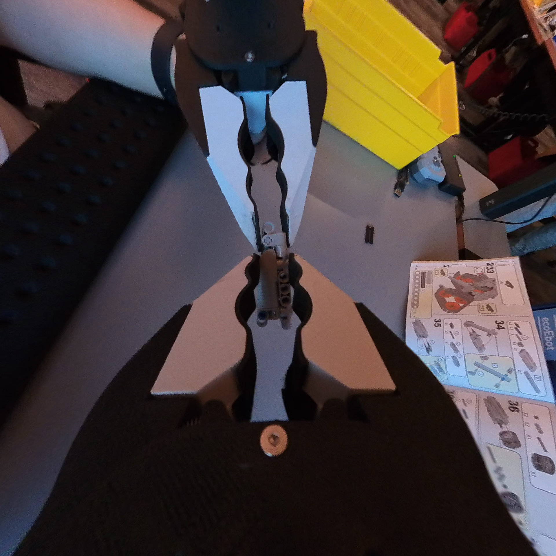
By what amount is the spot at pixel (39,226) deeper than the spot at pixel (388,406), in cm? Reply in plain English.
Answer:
by 12.5 centimetres
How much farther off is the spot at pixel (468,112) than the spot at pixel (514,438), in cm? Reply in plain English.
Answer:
It's 230.4 centimetres deeper.
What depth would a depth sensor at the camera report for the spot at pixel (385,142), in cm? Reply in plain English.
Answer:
The camera is 40.4 centimetres from the spot at pixel (385,142).
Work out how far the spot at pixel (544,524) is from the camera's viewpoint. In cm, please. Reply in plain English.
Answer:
Depth: 18.9 centimetres.
